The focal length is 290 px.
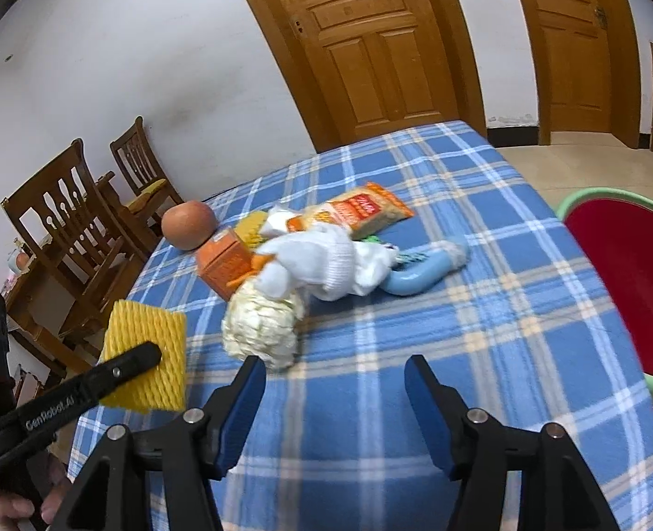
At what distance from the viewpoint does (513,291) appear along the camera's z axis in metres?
0.158

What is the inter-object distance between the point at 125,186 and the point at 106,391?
7.221ft

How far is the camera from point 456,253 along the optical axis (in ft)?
0.585

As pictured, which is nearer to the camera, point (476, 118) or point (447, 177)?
point (447, 177)

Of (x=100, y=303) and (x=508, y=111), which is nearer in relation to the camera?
(x=100, y=303)

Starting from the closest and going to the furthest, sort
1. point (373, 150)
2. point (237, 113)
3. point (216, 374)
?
point (216, 374)
point (373, 150)
point (237, 113)

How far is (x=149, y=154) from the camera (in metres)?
1.479

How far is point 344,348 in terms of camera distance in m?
0.179

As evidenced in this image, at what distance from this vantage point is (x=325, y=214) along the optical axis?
0.747ft

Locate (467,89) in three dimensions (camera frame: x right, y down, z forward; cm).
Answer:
(71.3, -92.5, 113.3)

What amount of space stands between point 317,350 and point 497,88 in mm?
1615

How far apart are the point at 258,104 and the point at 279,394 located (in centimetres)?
157.7

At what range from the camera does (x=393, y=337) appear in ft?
0.561

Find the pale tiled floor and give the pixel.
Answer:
(611, 156)

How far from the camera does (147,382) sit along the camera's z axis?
0.507 ft

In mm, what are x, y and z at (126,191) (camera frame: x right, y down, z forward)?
(-1519, -593, 1728)

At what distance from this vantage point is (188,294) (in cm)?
29.5
